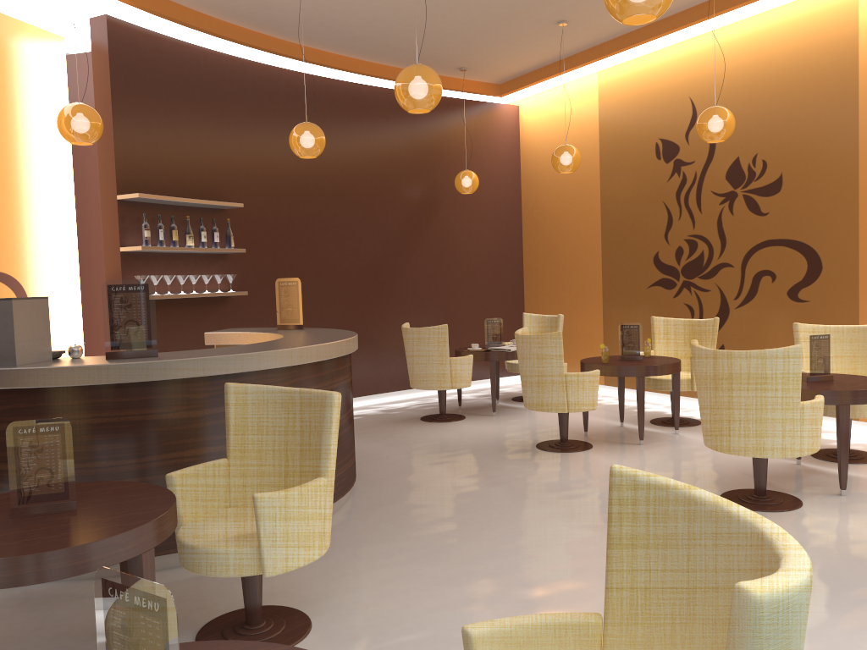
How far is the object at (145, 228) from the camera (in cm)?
655.2
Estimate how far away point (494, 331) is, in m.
8.337
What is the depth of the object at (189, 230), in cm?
701.2
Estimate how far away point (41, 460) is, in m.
2.632
